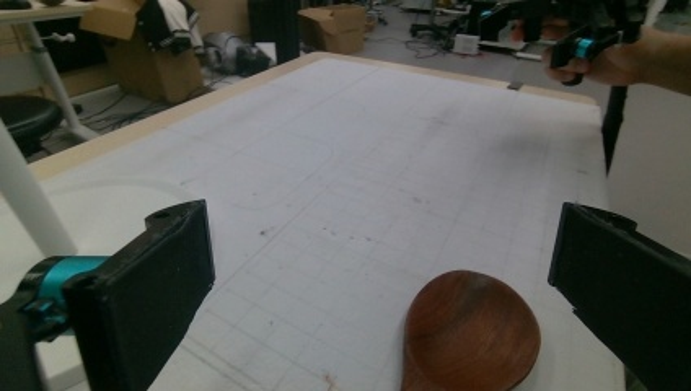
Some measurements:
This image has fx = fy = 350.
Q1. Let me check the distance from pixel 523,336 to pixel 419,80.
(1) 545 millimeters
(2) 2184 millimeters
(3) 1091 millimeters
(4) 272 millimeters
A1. (1)

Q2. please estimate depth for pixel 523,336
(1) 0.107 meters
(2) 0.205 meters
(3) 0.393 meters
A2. (2)

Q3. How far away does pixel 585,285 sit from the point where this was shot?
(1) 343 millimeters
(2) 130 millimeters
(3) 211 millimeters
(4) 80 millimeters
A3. (4)

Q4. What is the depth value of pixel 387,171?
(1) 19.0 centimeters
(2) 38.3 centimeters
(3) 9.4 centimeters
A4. (2)

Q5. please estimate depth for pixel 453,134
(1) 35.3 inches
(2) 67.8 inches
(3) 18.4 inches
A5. (3)

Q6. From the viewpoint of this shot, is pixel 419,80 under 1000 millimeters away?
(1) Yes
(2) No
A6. (1)

